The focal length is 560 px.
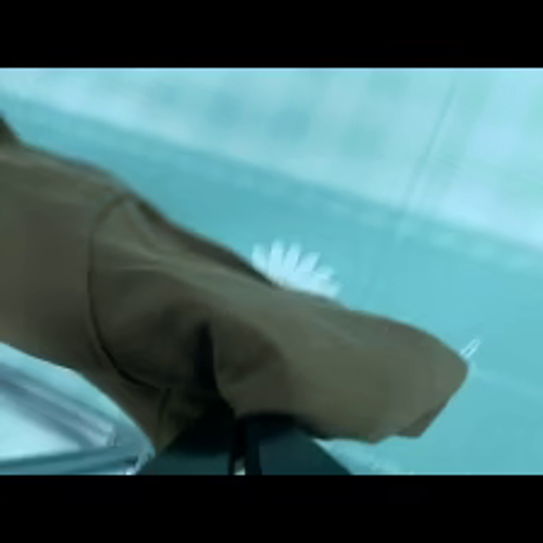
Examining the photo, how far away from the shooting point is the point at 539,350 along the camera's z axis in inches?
18.98

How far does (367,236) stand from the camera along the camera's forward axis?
1.782ft

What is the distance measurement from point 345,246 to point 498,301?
0.147 metres

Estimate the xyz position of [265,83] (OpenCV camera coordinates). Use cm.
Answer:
(3.2, -23.8, 60.7)

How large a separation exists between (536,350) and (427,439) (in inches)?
4.78

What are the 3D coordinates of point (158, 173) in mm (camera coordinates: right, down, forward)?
(-85, -143, 617)

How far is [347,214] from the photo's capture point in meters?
0.553

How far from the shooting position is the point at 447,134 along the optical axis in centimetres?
54.6

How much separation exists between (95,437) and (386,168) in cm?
40.8

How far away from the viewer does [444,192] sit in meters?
0.533

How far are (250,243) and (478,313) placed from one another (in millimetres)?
227

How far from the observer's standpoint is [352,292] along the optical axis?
21.10 inches

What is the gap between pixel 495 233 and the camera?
513mm

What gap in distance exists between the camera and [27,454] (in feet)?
1.943

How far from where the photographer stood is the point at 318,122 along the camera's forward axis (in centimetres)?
58.2

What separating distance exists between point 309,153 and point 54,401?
0.380 m

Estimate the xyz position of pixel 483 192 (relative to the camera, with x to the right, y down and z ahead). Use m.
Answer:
(0.233, -0.103, 0.524)

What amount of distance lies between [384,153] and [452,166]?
0.065m
